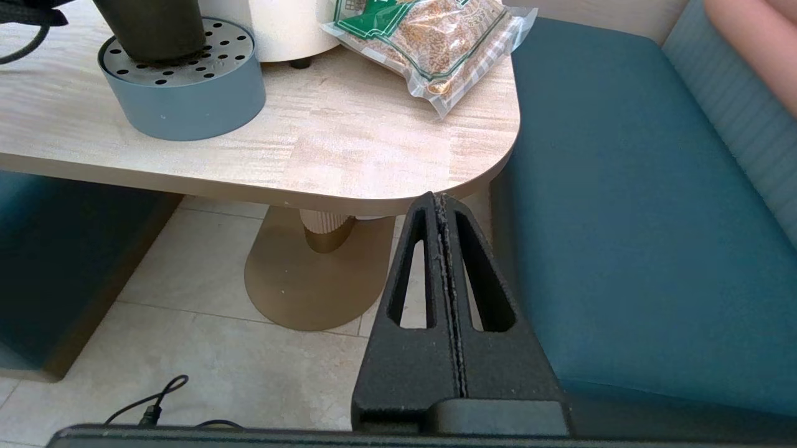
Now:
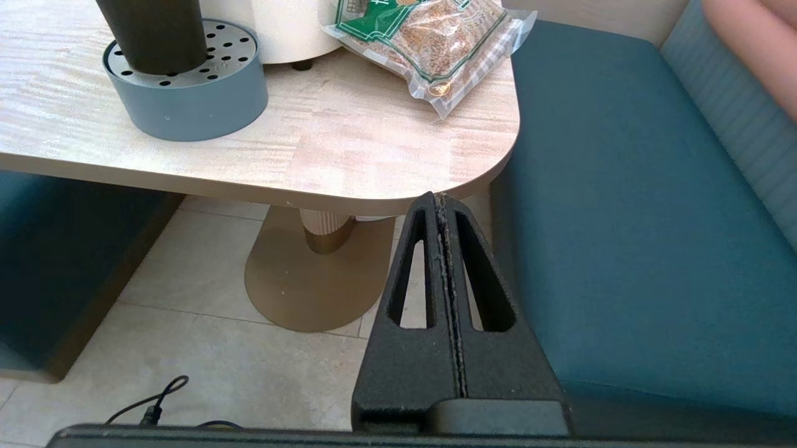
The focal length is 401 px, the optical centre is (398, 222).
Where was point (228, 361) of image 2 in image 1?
[227, 360]
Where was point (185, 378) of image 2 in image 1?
[185, 377]
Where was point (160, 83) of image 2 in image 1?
[156, 82]
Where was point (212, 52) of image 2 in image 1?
[208, 50]
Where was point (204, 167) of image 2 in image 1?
[201, 167]
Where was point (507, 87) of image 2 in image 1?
[507, 85]
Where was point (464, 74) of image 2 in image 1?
[463, 72]
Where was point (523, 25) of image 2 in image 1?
[523, 23]
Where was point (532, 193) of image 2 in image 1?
[533, 191]
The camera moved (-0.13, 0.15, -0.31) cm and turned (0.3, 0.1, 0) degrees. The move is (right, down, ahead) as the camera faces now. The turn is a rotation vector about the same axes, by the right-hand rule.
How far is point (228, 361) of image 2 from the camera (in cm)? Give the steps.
Same point in image 1: (227, 360)
Lens distortion: small
Corrected for the turn = (227, 360) rotated by (-0.3, -0.1, 0) degrees = (226, 362)
Shift in x = 226 - 228 = -2 px, too small to triangulate
Depth ≈ 93.2 cm
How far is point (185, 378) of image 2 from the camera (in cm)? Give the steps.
Same point in image 1: (185, 377)
Lens distortion: small
Corrected for the turn = (185, 377) rotated by (-0.3, -0.1, 0) degrees = (184, 380)
Shift in y = 380 - 378 = 2 px, too small to triangulate
Depth ≈ 90.2 cm
